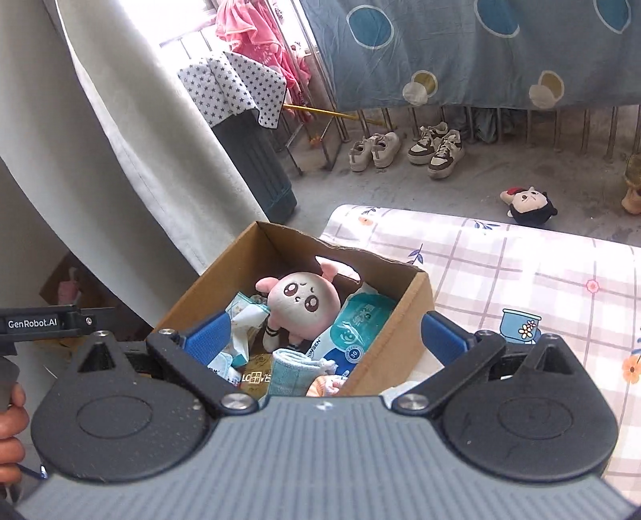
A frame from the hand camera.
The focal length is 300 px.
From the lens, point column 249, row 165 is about 43.7 in away.
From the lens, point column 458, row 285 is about 14.9 in away.
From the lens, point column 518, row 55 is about 32.1 in away.
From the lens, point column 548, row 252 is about 13.4 in away.
